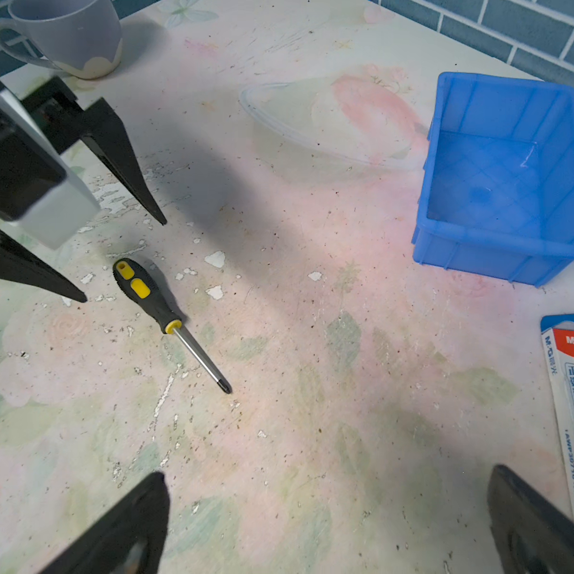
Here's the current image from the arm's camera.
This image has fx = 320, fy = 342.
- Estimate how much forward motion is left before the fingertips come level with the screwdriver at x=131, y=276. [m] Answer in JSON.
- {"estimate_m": 0.204}
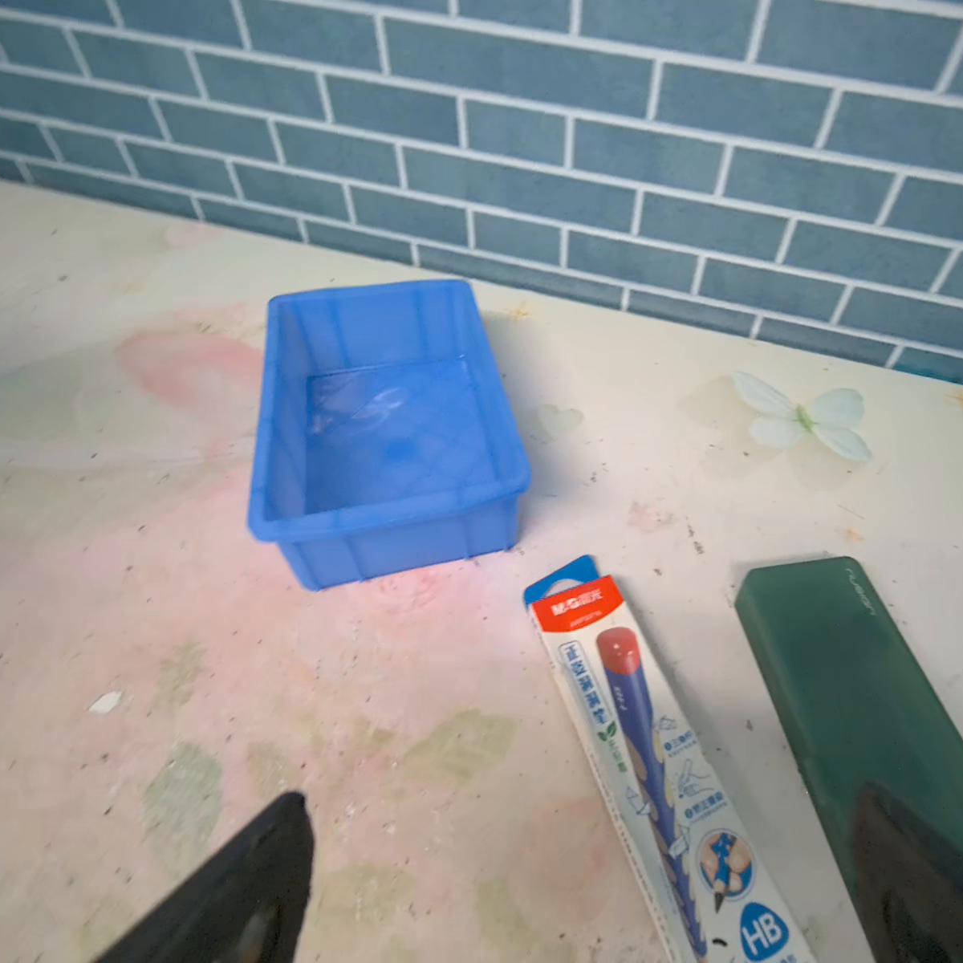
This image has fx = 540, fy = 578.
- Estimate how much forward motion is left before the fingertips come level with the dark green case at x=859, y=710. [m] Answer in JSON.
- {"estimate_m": 0.128}
